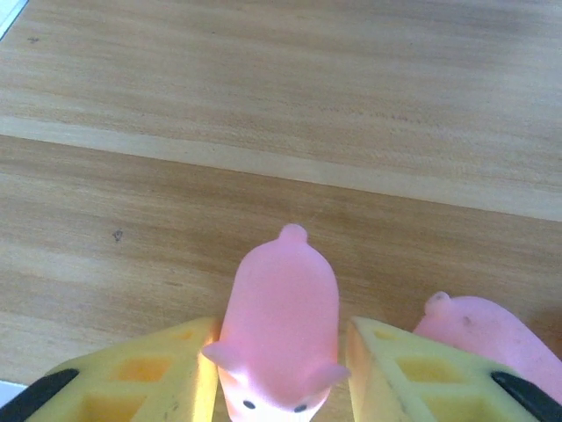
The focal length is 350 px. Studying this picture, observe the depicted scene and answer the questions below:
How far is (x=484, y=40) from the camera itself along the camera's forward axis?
14.9cm

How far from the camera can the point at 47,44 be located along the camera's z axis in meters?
0.15

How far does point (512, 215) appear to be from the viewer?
11.6 centimetres

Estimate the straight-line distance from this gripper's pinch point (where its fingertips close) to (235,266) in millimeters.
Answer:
27

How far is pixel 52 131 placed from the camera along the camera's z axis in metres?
0.13

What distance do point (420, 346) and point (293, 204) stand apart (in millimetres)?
61

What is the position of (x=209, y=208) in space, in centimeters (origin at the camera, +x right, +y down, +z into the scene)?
(-2.4, -0.1, 11.8)

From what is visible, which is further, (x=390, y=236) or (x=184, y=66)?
(x=184, y=66)

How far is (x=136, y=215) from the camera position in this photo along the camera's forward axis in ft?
0.39

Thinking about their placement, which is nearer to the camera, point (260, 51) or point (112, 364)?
point (112, 364)

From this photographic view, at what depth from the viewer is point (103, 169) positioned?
12.5 cm

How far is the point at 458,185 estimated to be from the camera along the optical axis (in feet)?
0.40

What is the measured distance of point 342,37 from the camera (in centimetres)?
15.0

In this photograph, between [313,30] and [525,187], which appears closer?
[525,187]

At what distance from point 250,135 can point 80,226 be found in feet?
0.22

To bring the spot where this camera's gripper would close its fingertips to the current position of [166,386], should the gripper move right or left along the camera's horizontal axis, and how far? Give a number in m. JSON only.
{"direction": "left", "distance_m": 0.021}

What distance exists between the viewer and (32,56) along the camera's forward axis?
5.77 inches

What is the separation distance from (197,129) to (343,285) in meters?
0.08

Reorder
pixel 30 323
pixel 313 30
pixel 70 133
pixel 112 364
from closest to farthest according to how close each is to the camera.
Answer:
pixel 112 364
pixel 30 323
pixel 70 133
pixel 313 30

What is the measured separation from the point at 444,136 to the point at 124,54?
0.14 metres

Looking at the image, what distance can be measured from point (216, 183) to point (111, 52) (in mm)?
81

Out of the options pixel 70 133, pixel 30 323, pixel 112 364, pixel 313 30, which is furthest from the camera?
pixel 313 30

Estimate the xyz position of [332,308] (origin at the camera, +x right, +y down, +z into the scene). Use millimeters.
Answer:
(13, 23, 82)

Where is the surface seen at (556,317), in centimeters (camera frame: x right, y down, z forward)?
(8.3, 3.2, 10.3)

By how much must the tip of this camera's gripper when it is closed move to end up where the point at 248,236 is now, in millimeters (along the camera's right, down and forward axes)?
(-12, -25, 20)

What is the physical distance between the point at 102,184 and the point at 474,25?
170 millimetres

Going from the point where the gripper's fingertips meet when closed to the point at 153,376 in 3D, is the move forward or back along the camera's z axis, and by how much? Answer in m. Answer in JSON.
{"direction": "back", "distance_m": 0.022}
